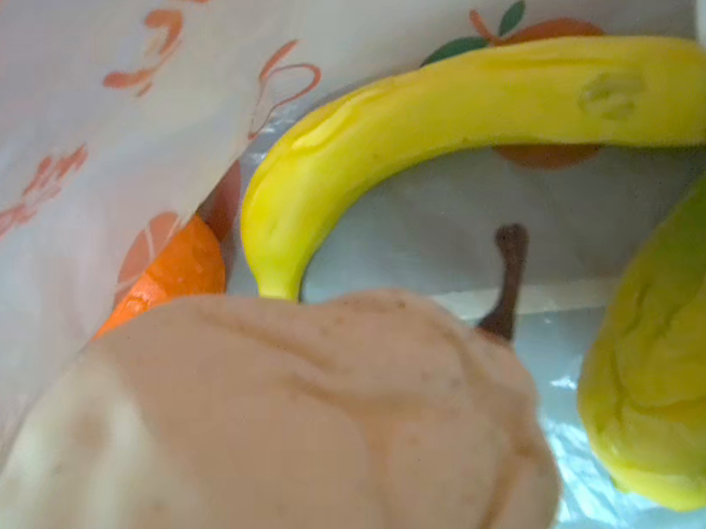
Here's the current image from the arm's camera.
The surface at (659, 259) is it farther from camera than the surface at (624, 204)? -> no
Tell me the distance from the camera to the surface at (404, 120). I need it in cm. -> 18.7 cm
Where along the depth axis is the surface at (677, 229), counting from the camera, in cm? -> 15.5 cm
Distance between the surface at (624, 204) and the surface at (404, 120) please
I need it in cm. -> 6.8 cm
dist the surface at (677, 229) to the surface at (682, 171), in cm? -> 3.7 cm
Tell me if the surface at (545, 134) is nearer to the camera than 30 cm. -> yes
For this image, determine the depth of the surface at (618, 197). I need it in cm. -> 18.8 cm
